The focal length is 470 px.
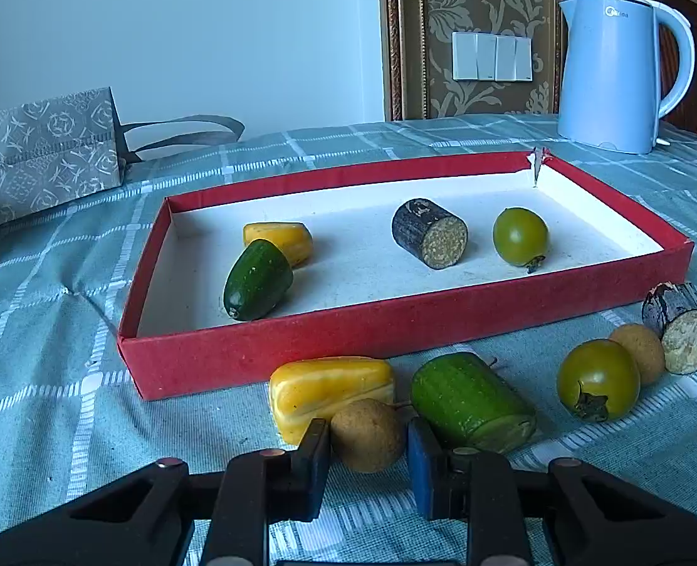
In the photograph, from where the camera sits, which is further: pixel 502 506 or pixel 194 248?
pixel 194 248

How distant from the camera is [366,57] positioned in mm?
731

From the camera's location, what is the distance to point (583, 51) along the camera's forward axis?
1.758 ft

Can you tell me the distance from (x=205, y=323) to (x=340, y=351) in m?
0.084

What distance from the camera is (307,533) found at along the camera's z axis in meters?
0.134

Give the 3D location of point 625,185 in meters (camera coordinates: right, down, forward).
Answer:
(0.288, -0.108, 0.424)

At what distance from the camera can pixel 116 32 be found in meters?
0.607

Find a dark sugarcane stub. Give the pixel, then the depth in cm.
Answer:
[430, 232], 26.1 cm

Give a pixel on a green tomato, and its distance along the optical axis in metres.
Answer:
[521,237], 0.262 metres

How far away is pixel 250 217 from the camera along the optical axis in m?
0.346

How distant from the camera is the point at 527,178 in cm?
38.7

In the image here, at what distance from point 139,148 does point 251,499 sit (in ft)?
2.054

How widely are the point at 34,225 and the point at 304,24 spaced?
1.701 ft

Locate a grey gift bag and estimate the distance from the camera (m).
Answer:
[35,152], 0.425 m

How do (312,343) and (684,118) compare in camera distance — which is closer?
(312,343)

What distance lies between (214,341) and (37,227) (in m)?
0.375

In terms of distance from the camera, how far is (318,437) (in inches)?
4.89

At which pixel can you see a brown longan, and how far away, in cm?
[367, 434], 13.7 cm

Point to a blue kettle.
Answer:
(618, 71)

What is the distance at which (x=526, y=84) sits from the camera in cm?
80.6

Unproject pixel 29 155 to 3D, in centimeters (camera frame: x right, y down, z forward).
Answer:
(-35.7, -14.9, 42.2)

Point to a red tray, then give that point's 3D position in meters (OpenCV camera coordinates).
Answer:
(411, 328), at (0.027, 0.019, 0.201)

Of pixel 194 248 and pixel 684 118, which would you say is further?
pixel 684 118
